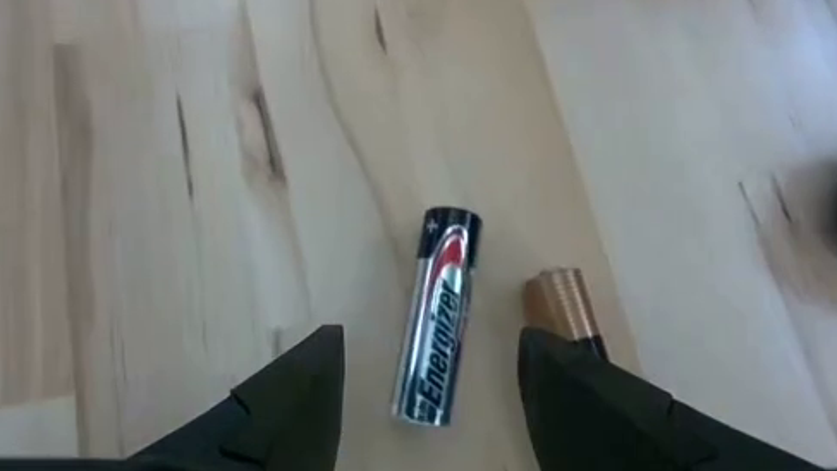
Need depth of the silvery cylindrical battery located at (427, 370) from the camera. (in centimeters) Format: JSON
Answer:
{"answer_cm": 12}
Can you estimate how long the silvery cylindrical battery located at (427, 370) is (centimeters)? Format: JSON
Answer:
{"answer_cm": 5}
